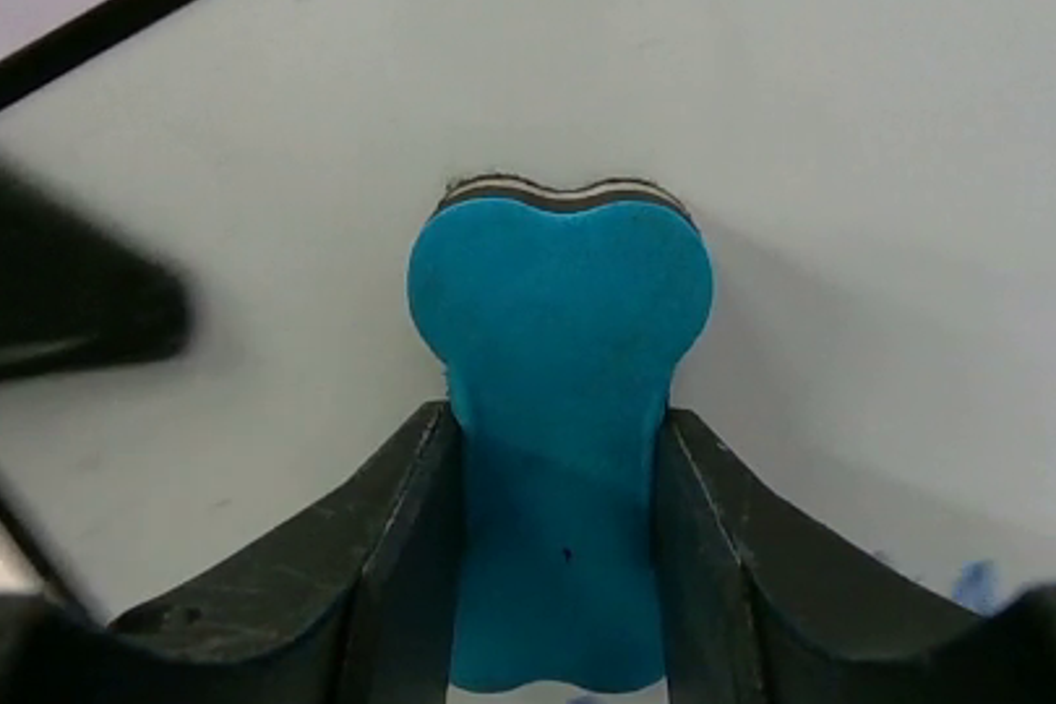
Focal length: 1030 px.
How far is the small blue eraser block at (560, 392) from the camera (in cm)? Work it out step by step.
Actual size ≈ 6.7 cm
Edges: (560, 196), (560, 679)
Apparent size = 679 − 196 = 483 px
Depth = focal length × actual size ÷ apparent size = 1030 × 6.7 ÷ 483 = 14.3 cm
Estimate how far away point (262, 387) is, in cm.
15.0
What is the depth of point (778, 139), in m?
0.143
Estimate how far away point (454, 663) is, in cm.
14.3
